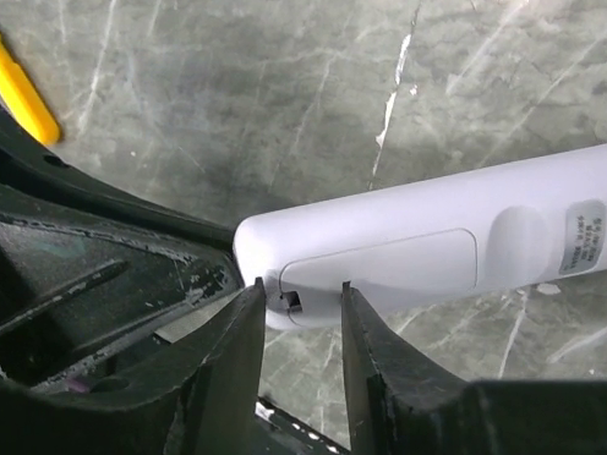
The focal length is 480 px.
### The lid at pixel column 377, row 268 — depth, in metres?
Close to 0.145 m.

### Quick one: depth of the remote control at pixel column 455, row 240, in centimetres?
The camera is 14.4 cm from the remote control at pixel column 455, row 240.

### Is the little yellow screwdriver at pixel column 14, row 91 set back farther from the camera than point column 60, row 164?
yes

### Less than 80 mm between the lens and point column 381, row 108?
no

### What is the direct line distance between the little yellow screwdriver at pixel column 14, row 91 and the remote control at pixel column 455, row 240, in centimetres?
My estimate is 29.8 cm.

